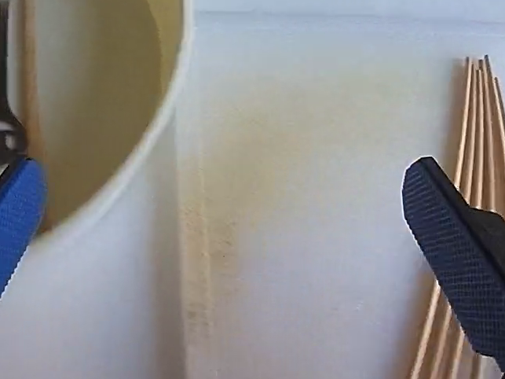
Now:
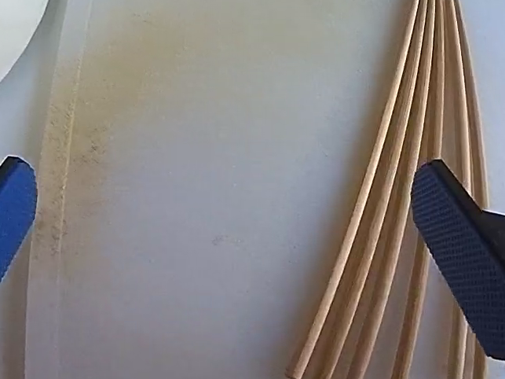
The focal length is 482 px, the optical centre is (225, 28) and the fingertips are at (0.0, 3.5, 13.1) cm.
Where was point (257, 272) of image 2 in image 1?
[371, 329]
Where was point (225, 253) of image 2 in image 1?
[343, 318]
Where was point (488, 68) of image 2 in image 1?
out of view
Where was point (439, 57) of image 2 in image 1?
[488, 136]
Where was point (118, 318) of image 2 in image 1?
out of view
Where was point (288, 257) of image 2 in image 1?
[393, 314]
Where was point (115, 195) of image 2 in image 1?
[249, 281]
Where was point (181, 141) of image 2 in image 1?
[299, 230]
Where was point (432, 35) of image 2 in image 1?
[481, 117]
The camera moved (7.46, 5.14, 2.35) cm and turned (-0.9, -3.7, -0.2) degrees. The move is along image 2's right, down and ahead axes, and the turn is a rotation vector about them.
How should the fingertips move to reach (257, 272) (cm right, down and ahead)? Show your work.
Match in image 1: (371, 329)
Lens distortion: too large to triangulate
Depth: about 17.8 cm
Right of the camera: about 1.3 cm
Down from the camera: about 9.9 cm
Offset = (right, down, depth) - fingertips = (1.3, 9.9, 17.8) - (0.0, 3.5, 13.1) = (1.3, 6.4, 4.7) cm
Between the fingers? no
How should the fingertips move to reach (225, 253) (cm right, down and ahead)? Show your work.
Match in image 1: (343, 318)
Lens distortion: too large to triangulate
Depth: about 18.2 cm
Right of the camera: about 0.0 cm
Down from the camera: about 9.2 cm
Offset = (right, down, depth) - fingertips = (0.0, 9.2, 18.2) - (0.0, 3.5, 13.1) = (0.0, 5.7, 5.1) cm
Between the fingers? no
